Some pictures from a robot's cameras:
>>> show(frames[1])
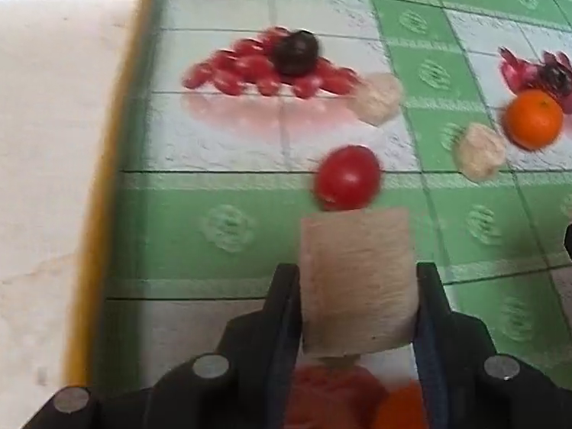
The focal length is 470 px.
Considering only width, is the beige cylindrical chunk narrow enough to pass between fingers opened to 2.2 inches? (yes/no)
Yes.
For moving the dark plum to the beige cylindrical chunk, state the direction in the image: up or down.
Down.
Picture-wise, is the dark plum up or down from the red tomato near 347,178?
Up.
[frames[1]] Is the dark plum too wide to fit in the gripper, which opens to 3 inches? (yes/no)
No.
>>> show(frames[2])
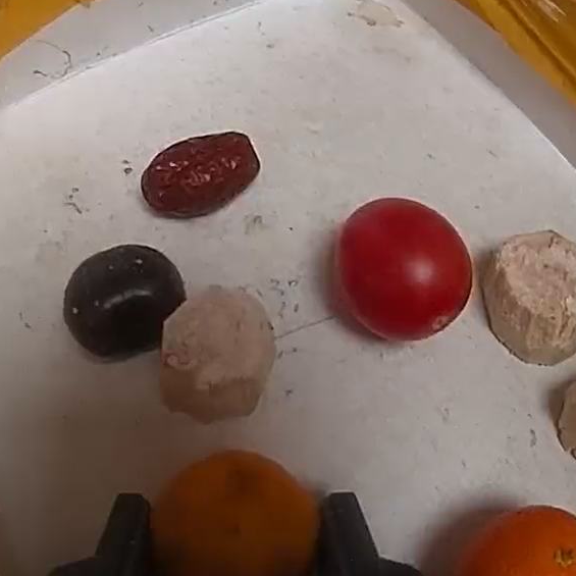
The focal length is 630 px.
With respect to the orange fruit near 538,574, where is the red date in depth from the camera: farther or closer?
Farther.
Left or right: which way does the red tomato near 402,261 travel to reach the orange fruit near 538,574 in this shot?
Right.
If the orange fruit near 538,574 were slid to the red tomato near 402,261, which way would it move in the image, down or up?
Up.
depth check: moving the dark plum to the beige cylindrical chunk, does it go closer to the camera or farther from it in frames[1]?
Closer.
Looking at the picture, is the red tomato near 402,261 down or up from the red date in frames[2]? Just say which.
Down.
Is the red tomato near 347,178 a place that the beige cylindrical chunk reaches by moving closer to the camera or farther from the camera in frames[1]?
Farther.
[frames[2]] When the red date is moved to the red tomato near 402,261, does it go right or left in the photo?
Right.
